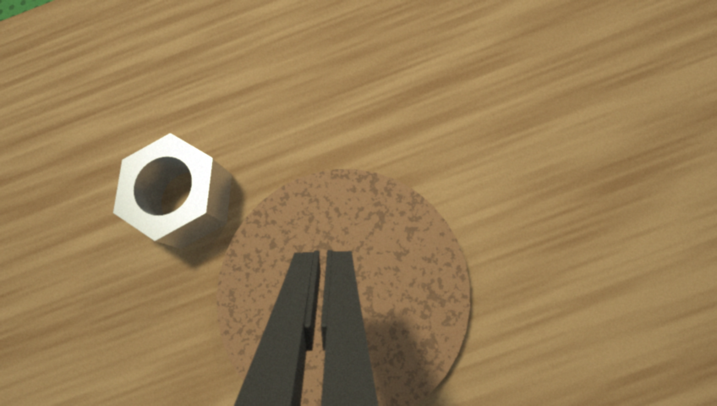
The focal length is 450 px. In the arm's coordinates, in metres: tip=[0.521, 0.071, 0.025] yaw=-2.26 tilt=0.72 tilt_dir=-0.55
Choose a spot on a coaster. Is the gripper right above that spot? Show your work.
Coaster: pixel (389, 272)
Going straight down, the gripper lands at: (344, 274)
Offset right in the image ~ 0.017 m
Offset up in the image ~ 0.000 m
Image right, in the arm's axes = (cos(yaw), sin(yaw)) = (cos(-2.26), sin(-2.26)) = (-0.636, -0.772)
Image up, in the arm's axes = (-sin(yaw), cos(yaw)) = (0.772, -0.636)
Move = offset right * image right + offset up * image up = 0.017 * (-0.636, -0.772) + 0.000 * (0.772, -0.636) = (-0.011, -0.013) m
Goal = tip + move = (0.521, 0.071) + (-0.011, -0.013) = (0.510, 0.058) m
Distance to move = sqrt((-0.011)**2 + (-0.013)**2) = 0.017 m
Lined up (within 0.02 m)? 0.017 < 0.02, so yes
